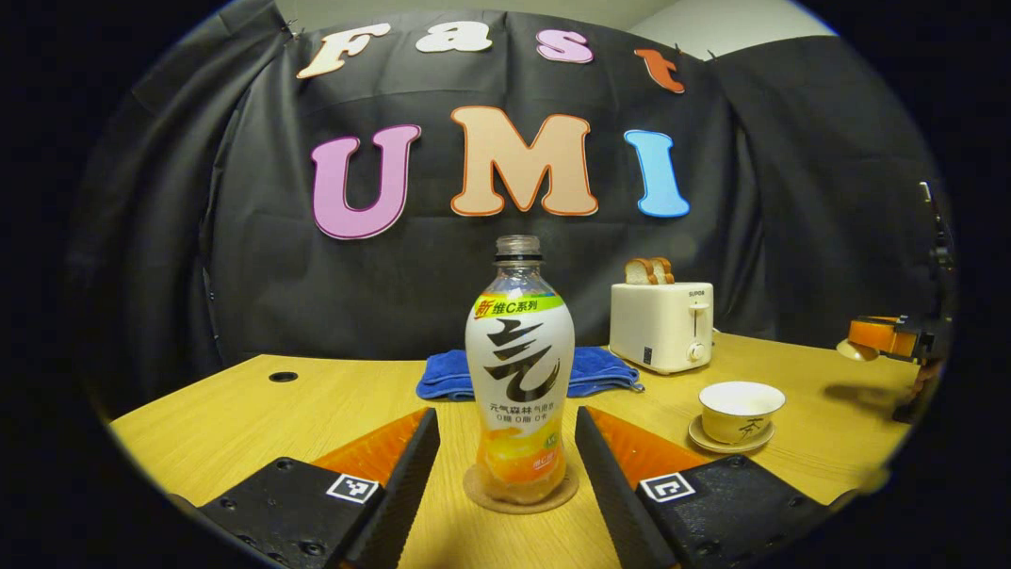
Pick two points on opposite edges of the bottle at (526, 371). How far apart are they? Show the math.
Actual span ≈ 5.3 cm
Edge pixels: (468, 371), (571, 371)
Apparent span = 571 - 468 = 103 px
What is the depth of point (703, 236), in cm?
78.6
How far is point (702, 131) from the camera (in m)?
0.821
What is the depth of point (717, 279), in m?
0.812
